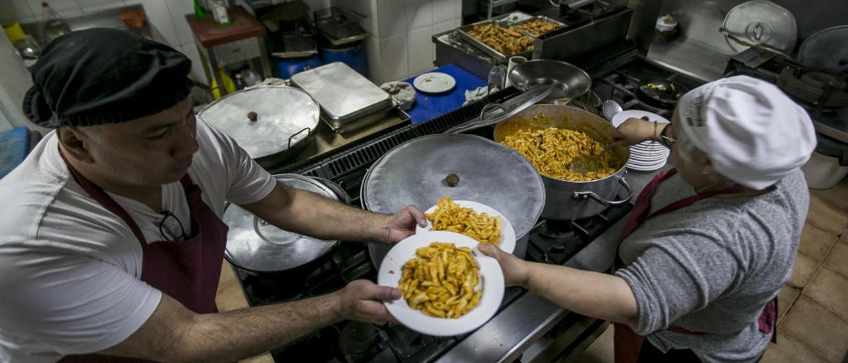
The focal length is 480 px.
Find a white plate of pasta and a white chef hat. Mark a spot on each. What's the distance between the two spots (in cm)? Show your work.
White plate of pasta: pixel (442, 283), depth ~ 102.1 cm
White chef hat: pixel (747, 130), depth ~ 91.8 cm
Gap in the image plane ~ 66.1 cm
Depth gap = 102.1 - 91.8 = 10.3 cm
Total distance = sqrt(gap in the image plane**2 + depth gap**2) = sqrt(66.1**2 + 10.3**2) = 66.9 cm
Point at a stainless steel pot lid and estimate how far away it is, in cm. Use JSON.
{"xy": [472, 171], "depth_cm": 137.8}
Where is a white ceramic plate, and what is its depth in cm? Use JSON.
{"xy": [436, 322], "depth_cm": 97.1}
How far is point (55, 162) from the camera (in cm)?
92.8
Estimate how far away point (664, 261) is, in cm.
101.5
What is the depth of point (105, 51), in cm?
82.5
